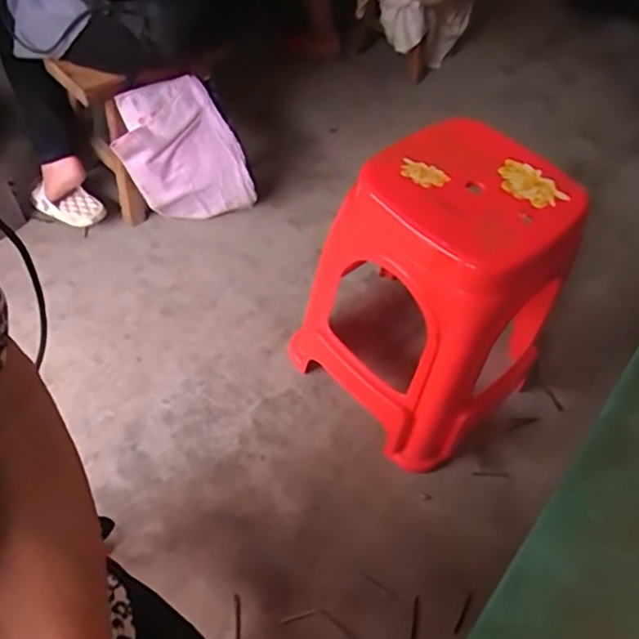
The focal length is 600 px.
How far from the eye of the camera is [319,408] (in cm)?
114.3

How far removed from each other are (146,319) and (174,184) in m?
0.319

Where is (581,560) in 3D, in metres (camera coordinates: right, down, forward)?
(0.195, 0.179, 0.449)

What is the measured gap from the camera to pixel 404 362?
4.324ft

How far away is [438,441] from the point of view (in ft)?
3.455

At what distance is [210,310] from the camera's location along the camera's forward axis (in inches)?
51.07

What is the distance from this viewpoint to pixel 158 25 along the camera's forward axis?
1.060 m

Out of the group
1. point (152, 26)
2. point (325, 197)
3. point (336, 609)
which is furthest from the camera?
point (325, 197)

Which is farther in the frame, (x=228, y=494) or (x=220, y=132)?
(x=220, y=132)

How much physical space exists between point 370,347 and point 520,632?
0.959m

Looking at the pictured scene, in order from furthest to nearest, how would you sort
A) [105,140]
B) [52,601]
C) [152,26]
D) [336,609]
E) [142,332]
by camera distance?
[105,140], [142,332], [152,26], [336,609], [52,601]

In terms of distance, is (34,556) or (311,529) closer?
(34,556)

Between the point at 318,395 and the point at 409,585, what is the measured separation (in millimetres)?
367

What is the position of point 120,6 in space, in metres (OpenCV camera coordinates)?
(-0.345, -0.542, 1.046)

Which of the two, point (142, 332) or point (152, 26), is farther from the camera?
point (142, 332)

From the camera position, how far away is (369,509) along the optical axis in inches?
41.36

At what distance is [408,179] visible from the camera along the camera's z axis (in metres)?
0.889

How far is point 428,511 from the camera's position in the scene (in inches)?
41.29

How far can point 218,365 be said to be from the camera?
3.926 ft

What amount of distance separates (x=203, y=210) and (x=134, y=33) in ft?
1.389

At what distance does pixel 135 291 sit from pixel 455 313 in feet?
2.433

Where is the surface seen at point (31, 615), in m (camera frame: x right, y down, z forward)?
(-0.127, 0.131, 0.266)

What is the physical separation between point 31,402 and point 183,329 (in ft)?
3.069
